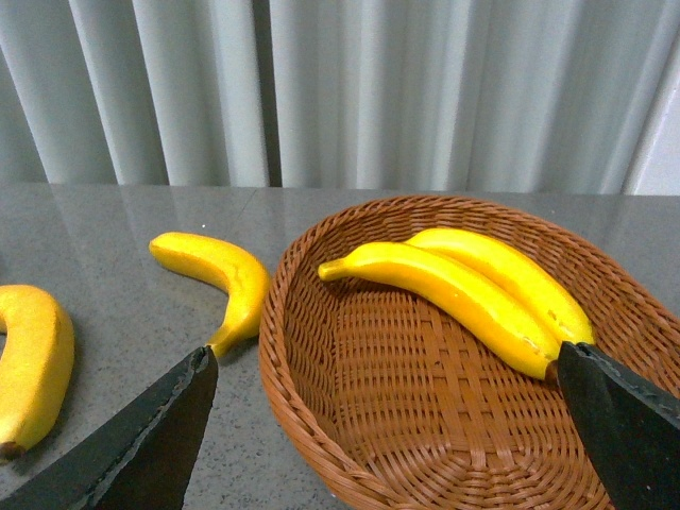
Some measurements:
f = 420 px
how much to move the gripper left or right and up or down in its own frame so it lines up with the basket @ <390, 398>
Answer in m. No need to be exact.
0.02 right; 0.15 down

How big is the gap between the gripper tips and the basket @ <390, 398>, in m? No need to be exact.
0.19

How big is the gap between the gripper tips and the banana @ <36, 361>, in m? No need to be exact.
0.27

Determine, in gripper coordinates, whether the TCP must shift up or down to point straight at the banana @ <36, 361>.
down

